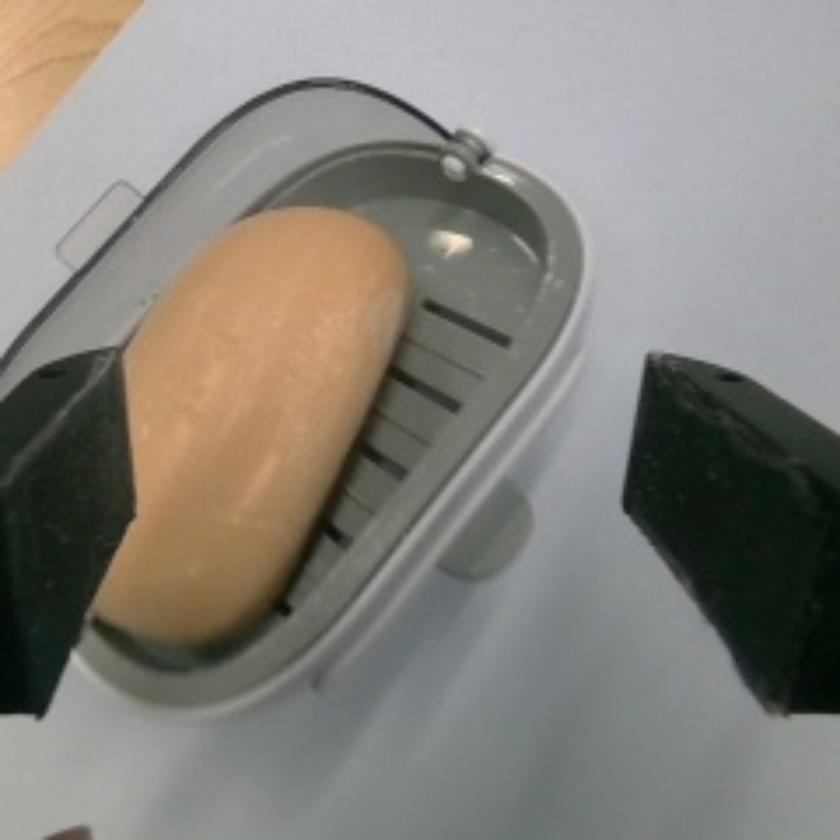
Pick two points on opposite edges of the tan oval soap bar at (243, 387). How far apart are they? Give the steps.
Actual span ≈ 9.6 cm
Edge pixels: (134, 635), (321, 212)
Span in the image = √((321 - 134)² + (635 - 212)²) = 462 px
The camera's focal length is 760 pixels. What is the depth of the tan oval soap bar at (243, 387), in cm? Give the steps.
Depth = focal length · actual span / span in the image = 760 · 9.6 / 462 = 15.8 cm
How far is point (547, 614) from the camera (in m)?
0.185
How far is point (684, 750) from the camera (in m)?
0.176
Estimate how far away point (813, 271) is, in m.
0.200
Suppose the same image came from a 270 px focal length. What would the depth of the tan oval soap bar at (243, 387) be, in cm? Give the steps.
Depth = focal length · actual span / span in the image = 270 · 9.6 / 462 = 5.6 cm
